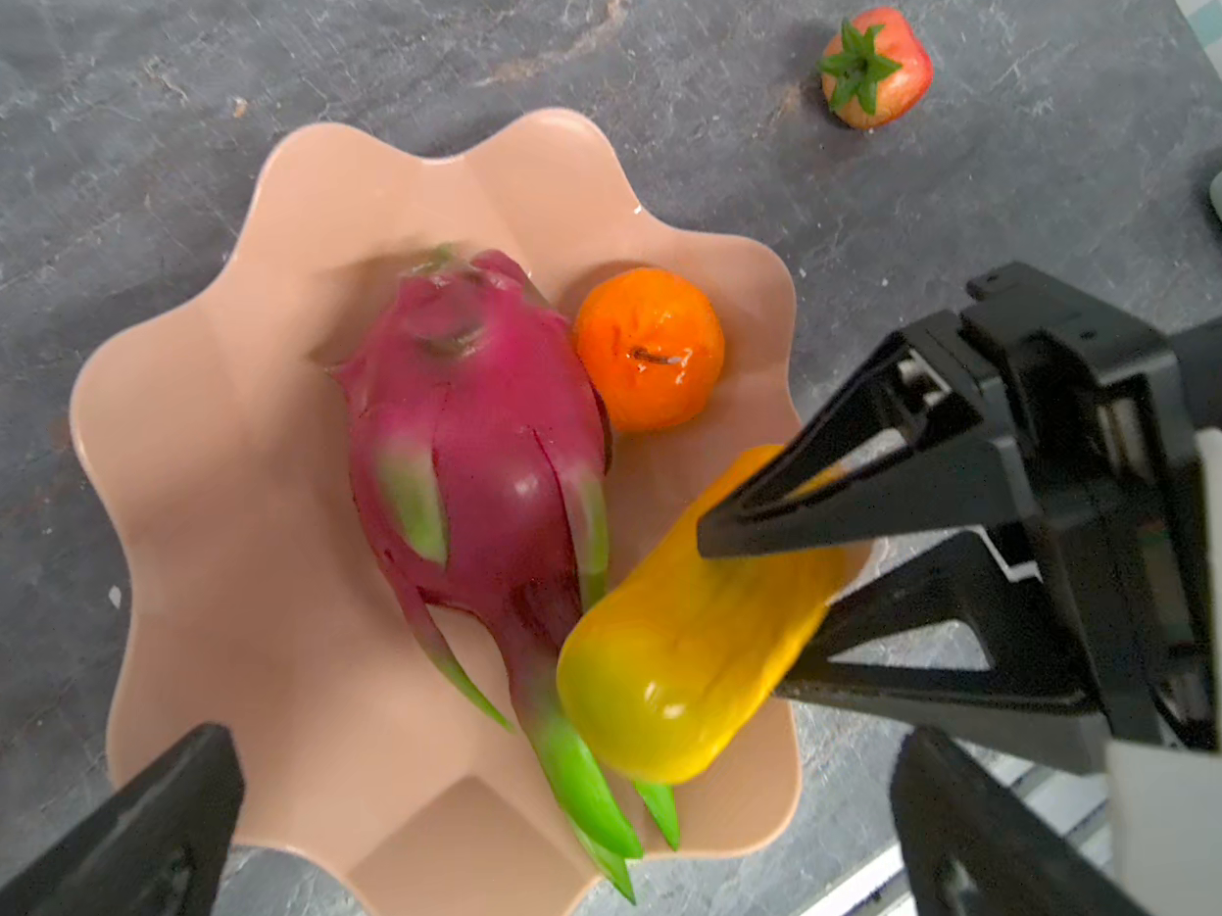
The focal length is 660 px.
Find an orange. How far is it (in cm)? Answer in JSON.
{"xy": [648, 345], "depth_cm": 23.6}
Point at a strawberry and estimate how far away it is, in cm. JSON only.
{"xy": [875, 68], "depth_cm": 34.2}
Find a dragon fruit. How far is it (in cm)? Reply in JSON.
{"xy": [473, 435], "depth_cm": 18.2}
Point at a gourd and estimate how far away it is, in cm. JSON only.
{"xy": [687, 649], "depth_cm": 16.5}
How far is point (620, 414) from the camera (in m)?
0.243
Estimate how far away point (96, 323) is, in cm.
24.6
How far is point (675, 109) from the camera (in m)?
0.353
